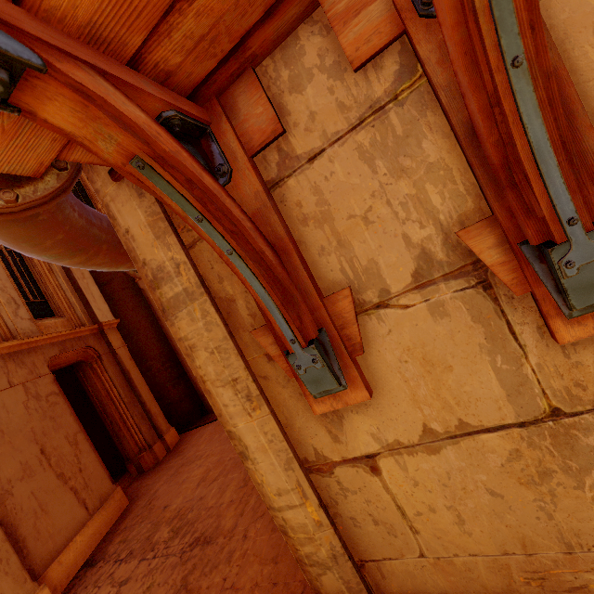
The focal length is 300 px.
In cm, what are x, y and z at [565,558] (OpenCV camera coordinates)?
(115, 112, 127)

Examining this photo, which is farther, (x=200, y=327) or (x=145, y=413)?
(x=145, y=413)

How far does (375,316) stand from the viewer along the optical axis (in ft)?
4.36

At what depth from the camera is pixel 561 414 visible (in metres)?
1.15

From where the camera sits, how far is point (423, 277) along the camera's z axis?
4.00ft

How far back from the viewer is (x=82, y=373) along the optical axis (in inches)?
343

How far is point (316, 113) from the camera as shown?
1226 mm

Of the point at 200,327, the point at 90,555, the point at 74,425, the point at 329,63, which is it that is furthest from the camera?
the point at 74,425

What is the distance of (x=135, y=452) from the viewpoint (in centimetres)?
884

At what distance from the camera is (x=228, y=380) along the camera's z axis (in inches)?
62.3

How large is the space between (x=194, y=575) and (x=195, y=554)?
41cm

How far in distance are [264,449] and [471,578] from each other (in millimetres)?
1179

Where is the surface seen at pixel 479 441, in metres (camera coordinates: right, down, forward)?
(0.79, 0.63, 1.29)

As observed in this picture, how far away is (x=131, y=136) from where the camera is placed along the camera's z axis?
90 cm

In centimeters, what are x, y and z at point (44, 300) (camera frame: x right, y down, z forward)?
(-726, 9, 852)

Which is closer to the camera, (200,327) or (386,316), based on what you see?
(386,316)

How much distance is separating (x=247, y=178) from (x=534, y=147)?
102 cm

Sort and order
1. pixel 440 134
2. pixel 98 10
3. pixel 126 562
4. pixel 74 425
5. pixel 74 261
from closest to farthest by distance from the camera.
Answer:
1. pixel 98 10
2. pixel 440 134
3. pixel 74 261
4. pixel 126 562
5. pixel 74 425

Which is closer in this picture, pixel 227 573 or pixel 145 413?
pixel 227 573

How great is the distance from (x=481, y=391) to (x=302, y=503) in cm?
110

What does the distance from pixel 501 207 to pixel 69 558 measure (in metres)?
8.47

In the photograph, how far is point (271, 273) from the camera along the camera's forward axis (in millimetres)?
1281

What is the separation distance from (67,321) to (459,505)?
34.5ft
